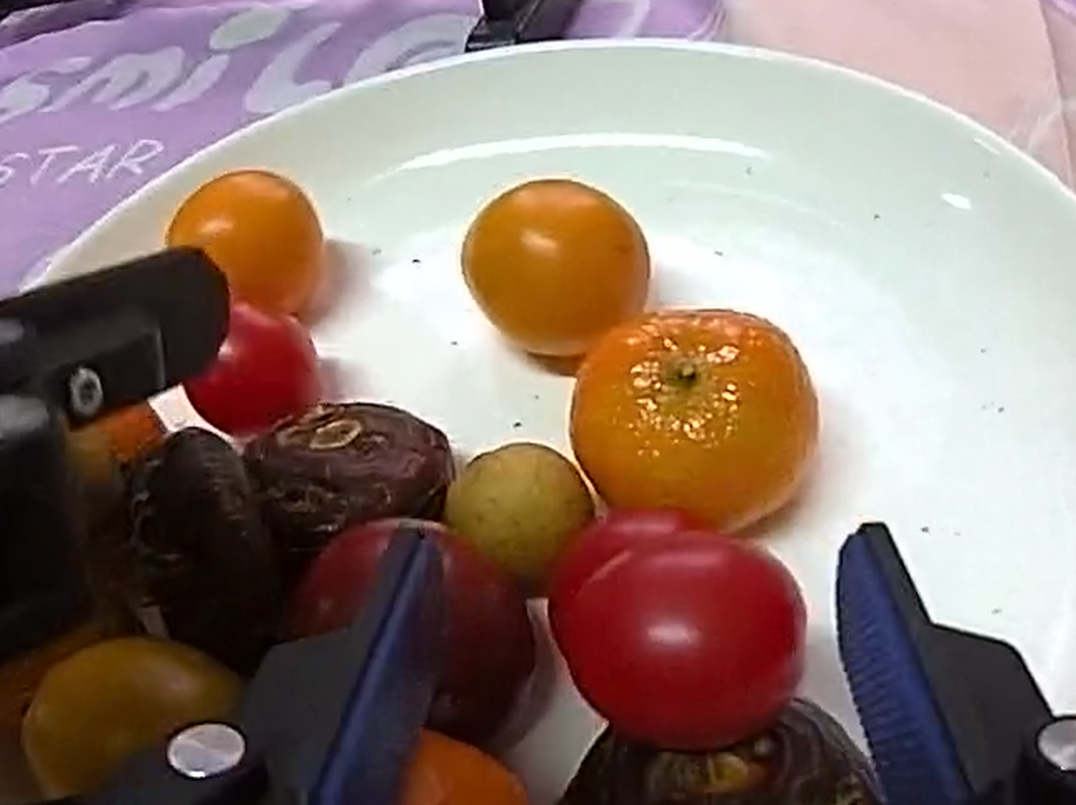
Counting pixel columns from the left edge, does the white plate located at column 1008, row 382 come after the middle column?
yes
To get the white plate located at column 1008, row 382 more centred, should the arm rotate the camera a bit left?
no
